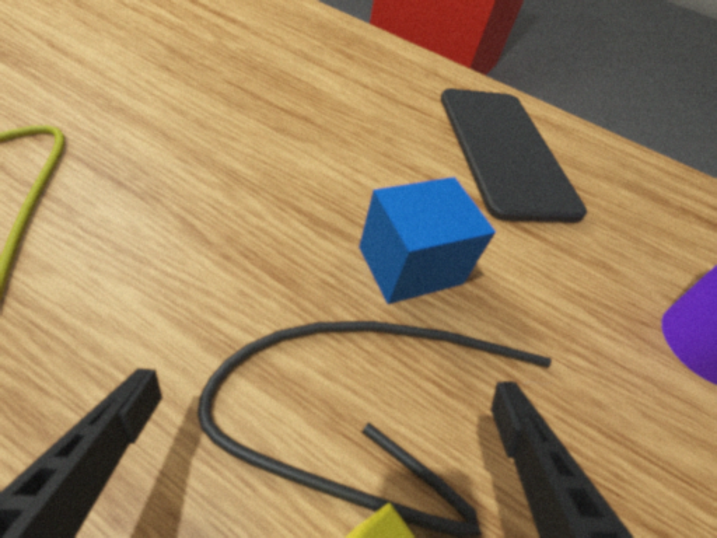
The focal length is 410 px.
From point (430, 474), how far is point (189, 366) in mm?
106

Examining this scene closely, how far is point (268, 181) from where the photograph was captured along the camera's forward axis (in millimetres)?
246

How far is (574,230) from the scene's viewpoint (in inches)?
10.44

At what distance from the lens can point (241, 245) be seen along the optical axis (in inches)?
8.43

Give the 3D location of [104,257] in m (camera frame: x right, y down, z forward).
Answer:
(-0.121, -0.006, 0.197)

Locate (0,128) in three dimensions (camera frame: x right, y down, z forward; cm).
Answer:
(-20.5, -8.1, 23.7)

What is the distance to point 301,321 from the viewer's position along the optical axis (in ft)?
0.634

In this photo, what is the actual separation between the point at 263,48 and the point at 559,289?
293 millimetres

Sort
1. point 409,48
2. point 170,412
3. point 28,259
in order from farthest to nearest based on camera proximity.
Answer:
point 409,48, point 28,259, point 170,412

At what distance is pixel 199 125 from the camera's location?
26.8cm

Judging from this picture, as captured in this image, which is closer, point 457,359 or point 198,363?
point 198,363

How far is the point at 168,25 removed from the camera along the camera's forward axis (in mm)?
338

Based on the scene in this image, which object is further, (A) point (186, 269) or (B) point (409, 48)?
(B) point (409, 48)

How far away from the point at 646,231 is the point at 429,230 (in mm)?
186

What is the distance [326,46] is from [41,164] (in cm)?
24.1

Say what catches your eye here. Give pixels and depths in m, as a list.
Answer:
- block [423, 237]: 0.180 m
- phone [510, 159]: 0.287 m

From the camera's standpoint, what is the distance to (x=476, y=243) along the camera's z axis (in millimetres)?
191

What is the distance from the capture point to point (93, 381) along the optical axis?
0.532 feet
